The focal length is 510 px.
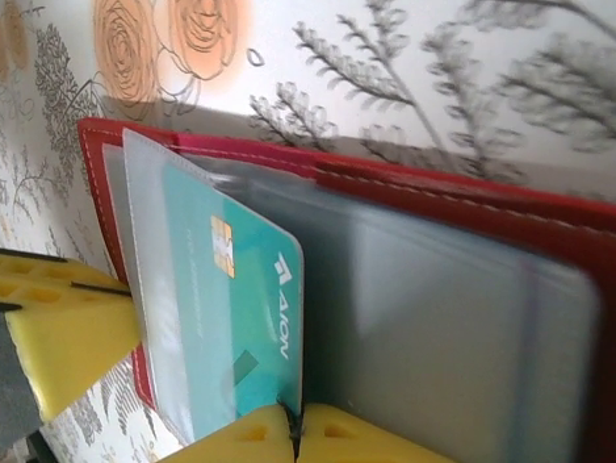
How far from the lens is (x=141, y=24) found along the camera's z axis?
128 millimetres

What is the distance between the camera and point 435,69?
7.0 centimetres

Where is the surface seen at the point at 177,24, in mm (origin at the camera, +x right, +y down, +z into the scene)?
(-29, -47, 115)

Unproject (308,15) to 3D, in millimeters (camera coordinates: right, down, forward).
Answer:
(0, -36, 85)

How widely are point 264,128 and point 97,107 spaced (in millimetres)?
87

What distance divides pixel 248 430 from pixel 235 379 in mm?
30

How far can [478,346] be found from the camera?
0.068 m

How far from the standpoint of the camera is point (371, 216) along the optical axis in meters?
0.079

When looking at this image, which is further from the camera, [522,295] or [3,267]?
[3,267]

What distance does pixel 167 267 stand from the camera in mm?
126

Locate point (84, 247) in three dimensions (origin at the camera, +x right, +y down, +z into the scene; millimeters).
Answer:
(-93, 7, 210)

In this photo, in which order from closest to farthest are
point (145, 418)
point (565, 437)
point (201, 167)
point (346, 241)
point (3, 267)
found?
1. point (565, 437)
2. point (346, 241)
3. point (201, 167)
4. point (3, 267)
5. point (145, 418)

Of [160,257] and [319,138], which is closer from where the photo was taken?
[319,138]

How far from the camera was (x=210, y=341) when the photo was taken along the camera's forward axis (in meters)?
0.115

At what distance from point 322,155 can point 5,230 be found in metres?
0.322

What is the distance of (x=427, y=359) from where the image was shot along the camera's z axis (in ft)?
0.248

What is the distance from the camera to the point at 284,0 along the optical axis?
0.289 feet

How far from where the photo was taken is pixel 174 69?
121 mm

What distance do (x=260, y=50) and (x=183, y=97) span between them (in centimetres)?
3.3

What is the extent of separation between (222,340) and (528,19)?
0.270ft

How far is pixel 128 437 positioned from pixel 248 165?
185mm

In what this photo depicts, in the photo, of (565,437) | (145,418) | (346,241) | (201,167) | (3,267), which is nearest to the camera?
(565,437)

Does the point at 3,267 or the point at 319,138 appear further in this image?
the point at 3,267
